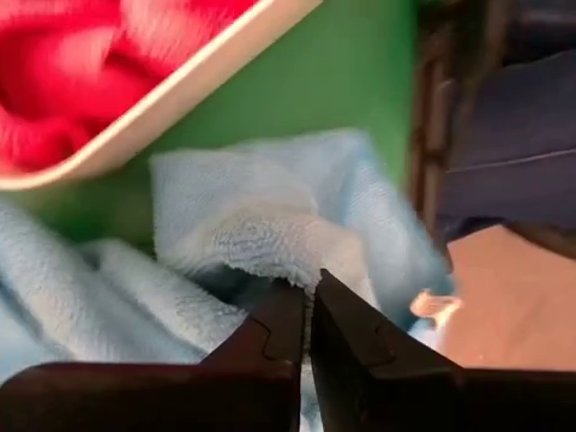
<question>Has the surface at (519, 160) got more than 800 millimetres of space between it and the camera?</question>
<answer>No</answer>
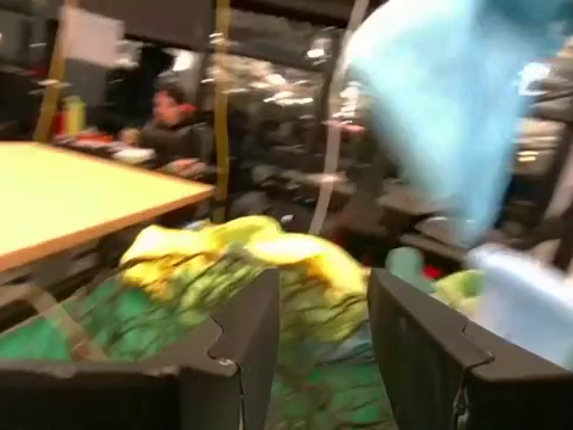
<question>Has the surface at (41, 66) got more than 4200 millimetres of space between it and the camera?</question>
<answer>No</answer>
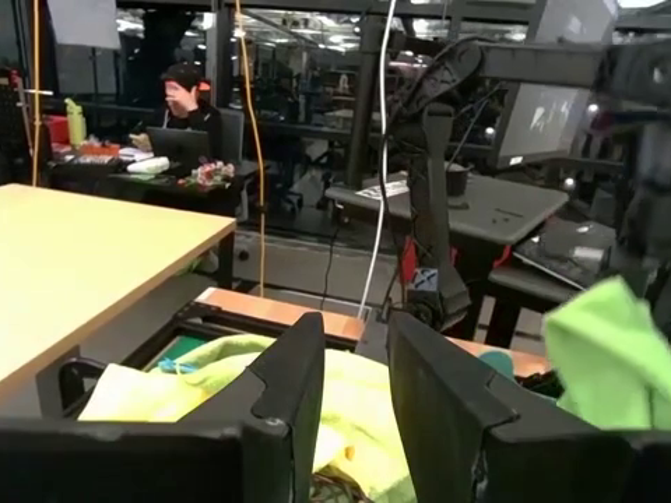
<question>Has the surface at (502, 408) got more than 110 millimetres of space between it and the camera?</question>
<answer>No</answer>
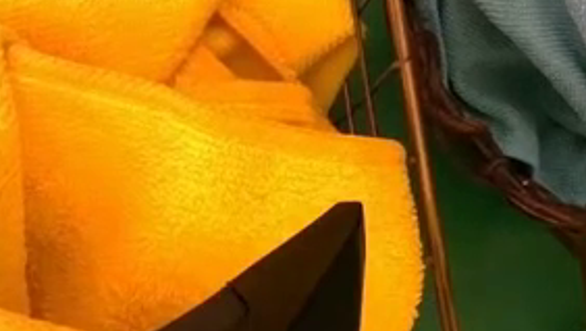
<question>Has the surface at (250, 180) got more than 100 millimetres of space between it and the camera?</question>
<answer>Yes</answer>
